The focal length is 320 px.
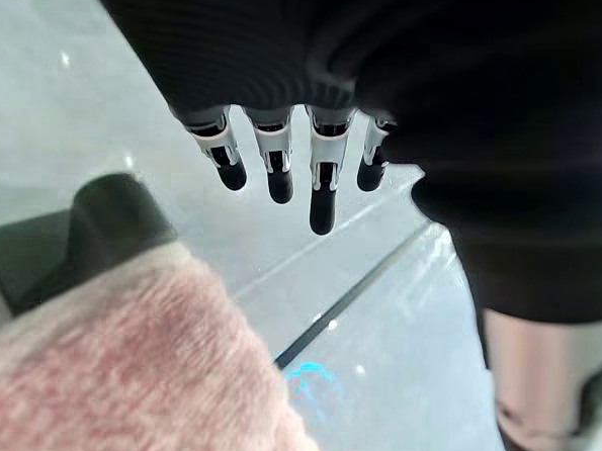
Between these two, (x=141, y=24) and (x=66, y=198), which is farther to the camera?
(x=66, y=198)

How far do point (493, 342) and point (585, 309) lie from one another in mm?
23

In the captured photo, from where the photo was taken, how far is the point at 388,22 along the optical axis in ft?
0.17

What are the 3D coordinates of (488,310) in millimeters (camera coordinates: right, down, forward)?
(43, 20, 71)

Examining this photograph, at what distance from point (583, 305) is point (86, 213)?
19.2 cm

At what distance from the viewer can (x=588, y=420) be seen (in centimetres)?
7.6

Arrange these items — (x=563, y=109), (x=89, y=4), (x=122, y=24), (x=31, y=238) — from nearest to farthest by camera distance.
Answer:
(x=563, y=109)
(x=122, y=24)
(x=31, y=238)
(x=89, y=4)

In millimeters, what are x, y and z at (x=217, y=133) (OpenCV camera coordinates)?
(-34, -37, 132)

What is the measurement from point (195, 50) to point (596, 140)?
7.2 cm

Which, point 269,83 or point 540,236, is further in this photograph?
point 269,83

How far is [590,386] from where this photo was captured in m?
0.07

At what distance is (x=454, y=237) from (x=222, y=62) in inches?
2.48

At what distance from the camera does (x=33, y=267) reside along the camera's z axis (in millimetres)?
155

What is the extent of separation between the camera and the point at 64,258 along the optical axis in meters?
0.16

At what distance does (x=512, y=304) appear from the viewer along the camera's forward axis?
0.215 feet

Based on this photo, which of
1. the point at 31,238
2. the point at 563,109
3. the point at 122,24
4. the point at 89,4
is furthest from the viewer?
the point at 89,4

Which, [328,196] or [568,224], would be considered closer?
[568,224]

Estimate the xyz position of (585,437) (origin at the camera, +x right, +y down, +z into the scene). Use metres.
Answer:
(0.075, 0.056, 0.079)

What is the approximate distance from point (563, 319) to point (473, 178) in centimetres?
3.4

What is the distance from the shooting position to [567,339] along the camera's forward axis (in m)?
0.06

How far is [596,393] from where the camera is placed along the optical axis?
0.236ft

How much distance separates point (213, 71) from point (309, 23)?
0.03 meters

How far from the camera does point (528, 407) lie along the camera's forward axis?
8.1 cm
